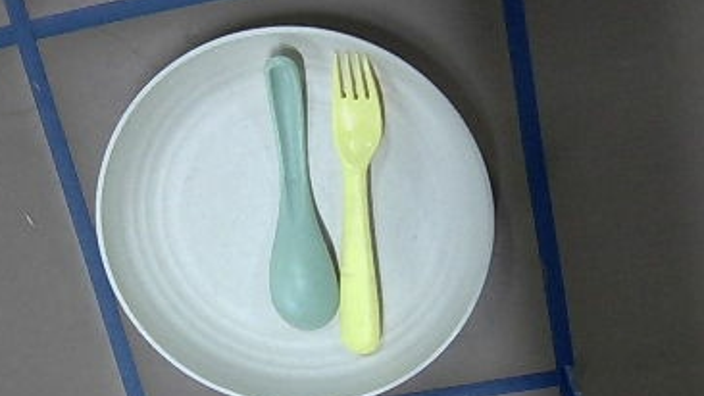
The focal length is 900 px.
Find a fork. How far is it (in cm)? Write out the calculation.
Pixel: (354, 89)
Opposite edges: (357, 54), (357, 352)
Size in pixels = 352 - 54 = 298 px
True size ~ 16.0 cm
Distance from the camera = focal length * true size / size in pixels = 900 * 16.0 / 298 = 48.3 cm
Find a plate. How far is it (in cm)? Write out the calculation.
Pixel: (189, 189)
Opposite edges: (97, 217), (493, 217)
Size in pixels = 493 - 97 = 396 px
True size ~ 20.5 cm
Distance from the camera = focal length * true size / size in pixels = 900 * 20.5 / 396 = 46.6 cm
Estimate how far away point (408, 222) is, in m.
0.48
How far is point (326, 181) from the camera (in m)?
0.47
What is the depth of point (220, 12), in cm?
44.4
